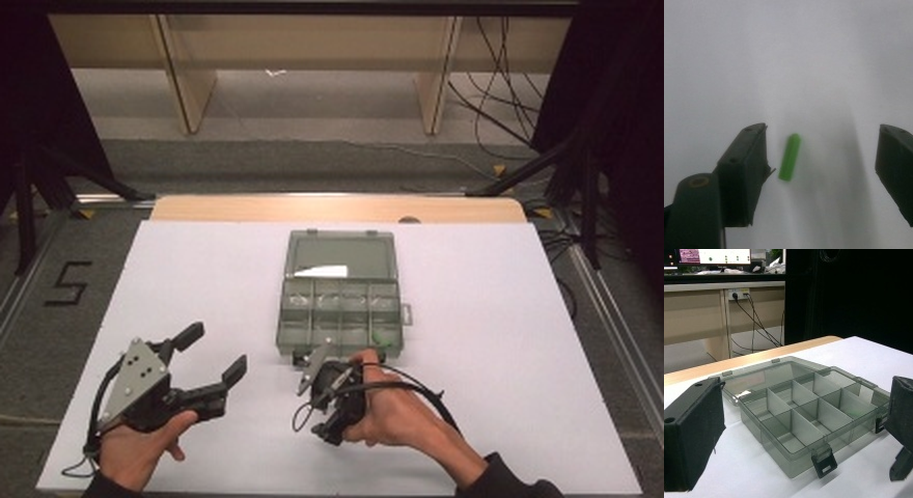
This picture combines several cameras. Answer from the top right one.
please estimate depth for the small green stick at x=790, y=157
In inches, please. A rough figure will do. Answer in JSON.
=> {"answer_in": 5}
Please verify whether the lens is less than 7 inches from the spot at pixel x=664, y=59. Answer in JSON.
=> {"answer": true}
Which is farther from the spot the photo was taken from, the spot at pixel x=818, y=231 or the spot at pixel x=883, y=132? Answer in JSON.
=> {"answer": "spot at pixel x=818, y=231"}
The spot at pixel x=677, y=102 — depth, in inches? A rough figure will do. Answer in JSON.
=> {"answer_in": 5}
Distance of the spot at pixel x=869, y=192 from the lens, in inches? A rough figure will do. Answer in JSON.
=> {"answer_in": 5}
Tell me how far into the scene the spot at pixel x=834, y=157 sits, measured from the camera. In inches, please. A rough figure will do. Answer in JSON.
=> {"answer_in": 5}
